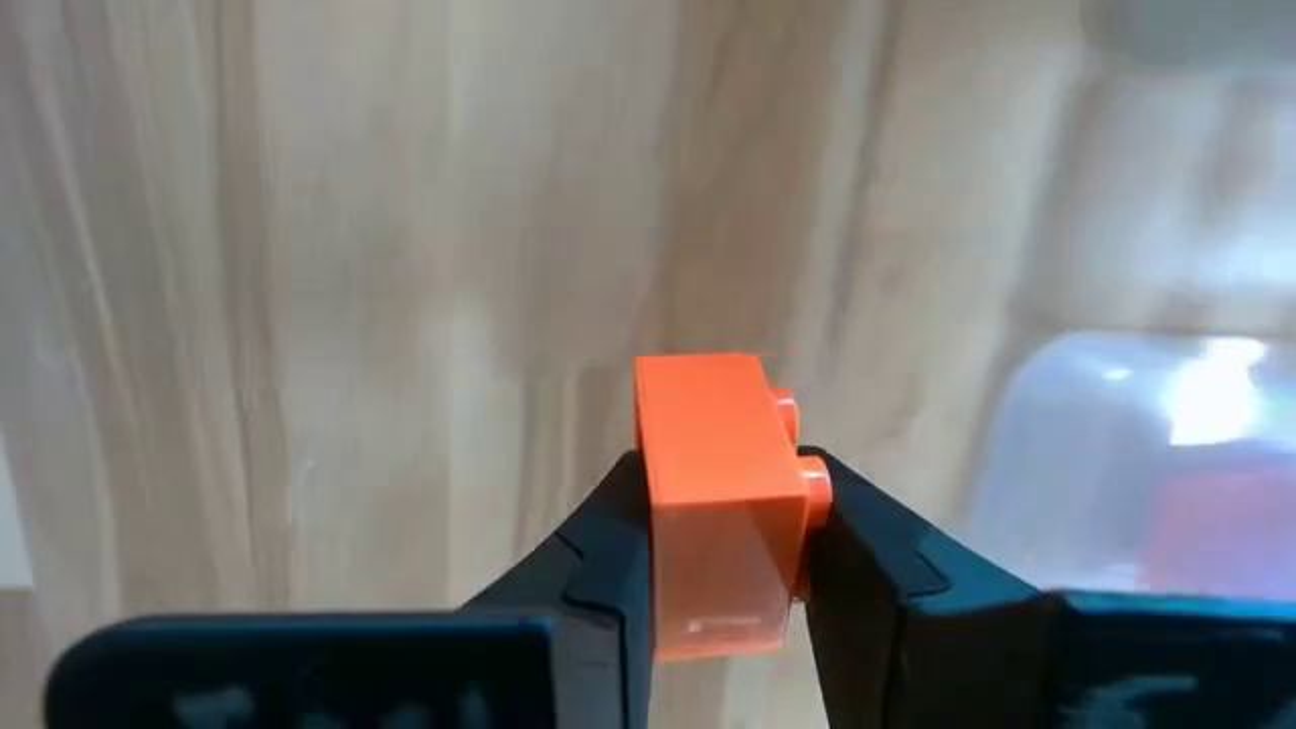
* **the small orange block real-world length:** 4.5 cm
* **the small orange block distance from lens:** 8.7 cm
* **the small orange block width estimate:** 2.3 cm
